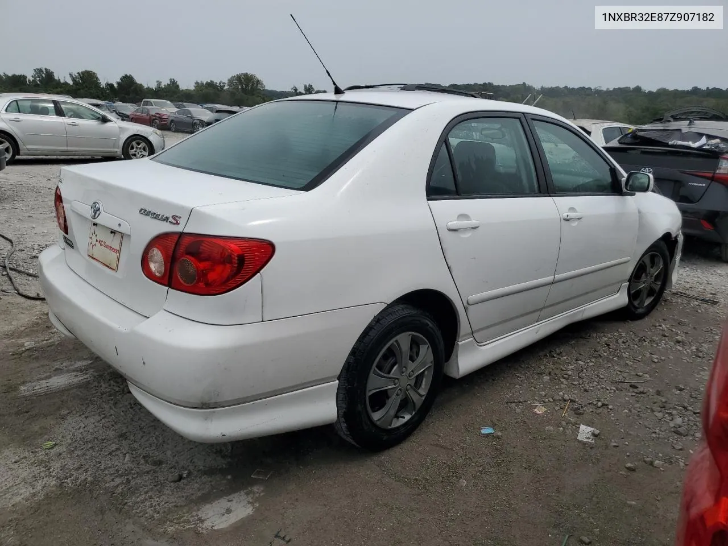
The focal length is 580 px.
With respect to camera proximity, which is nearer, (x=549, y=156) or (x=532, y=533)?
(x=532, y=533)

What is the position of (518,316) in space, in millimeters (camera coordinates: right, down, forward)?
(852, 240, 3189)

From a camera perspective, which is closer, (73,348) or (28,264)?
(73,348)

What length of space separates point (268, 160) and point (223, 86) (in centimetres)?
7255

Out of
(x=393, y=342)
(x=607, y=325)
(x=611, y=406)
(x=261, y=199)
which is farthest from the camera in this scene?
(x=607, y=325)

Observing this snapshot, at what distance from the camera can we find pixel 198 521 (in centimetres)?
217

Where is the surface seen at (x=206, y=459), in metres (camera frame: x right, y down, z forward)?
(-0.69, 0.82, 2.55)

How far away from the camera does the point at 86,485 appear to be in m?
2.32

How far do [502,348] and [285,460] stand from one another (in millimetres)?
1314

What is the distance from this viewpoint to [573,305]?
12.1 feet

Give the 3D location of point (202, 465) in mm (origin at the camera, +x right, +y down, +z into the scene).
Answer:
(-698, 834, 2504)

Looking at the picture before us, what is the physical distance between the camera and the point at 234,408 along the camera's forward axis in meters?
2.07

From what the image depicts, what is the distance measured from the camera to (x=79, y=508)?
2195 millimetres

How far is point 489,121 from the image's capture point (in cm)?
310

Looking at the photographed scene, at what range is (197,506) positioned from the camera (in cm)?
226

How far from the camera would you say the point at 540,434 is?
2.87 meters

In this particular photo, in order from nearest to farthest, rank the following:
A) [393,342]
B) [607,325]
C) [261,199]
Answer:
[261,199]
[393,342]
[607,325]

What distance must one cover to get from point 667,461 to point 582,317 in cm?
129

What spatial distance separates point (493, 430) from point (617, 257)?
170 cm

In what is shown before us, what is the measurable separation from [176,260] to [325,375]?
0.72 metres

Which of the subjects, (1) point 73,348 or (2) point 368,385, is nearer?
(2) point 368,385

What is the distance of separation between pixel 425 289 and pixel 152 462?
140 centimetres

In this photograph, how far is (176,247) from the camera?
2.02 metres
